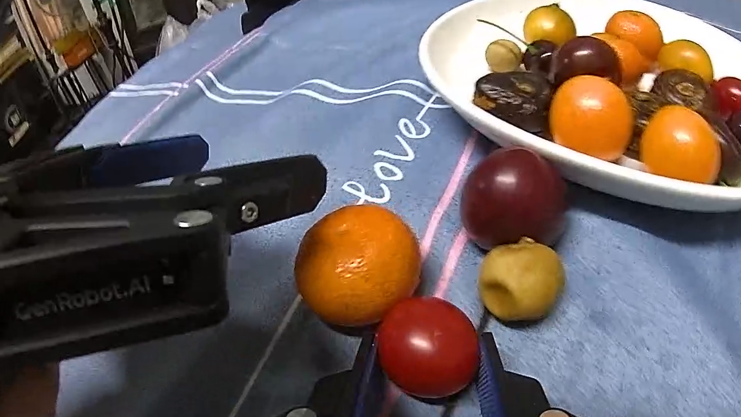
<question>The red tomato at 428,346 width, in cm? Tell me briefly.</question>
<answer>The estimated width of the red tomato at 428,346 is 2.9 cm.</answer>
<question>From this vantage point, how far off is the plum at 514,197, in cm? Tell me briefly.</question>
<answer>In camera coordinates, the plum at 514,197 has a depth of 13.0 cm.</answer>
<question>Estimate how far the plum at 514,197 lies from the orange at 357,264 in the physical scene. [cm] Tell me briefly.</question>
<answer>The orange at 357,264 and the plum at 514,197 sit about 5.6 cm from each other.</answer>
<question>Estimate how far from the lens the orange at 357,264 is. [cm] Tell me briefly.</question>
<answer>The orange at 357,264 lies at roughly 12.0 cm from the camera.</answer>
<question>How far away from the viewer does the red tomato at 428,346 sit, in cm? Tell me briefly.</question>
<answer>The camera is separated from the red tomato at 428,346 by 10.7 cm.</answer>
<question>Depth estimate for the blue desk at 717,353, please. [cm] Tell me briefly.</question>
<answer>Looking through the camera, the blue desk at 717,353 is about 11.1 cm away.</answer>
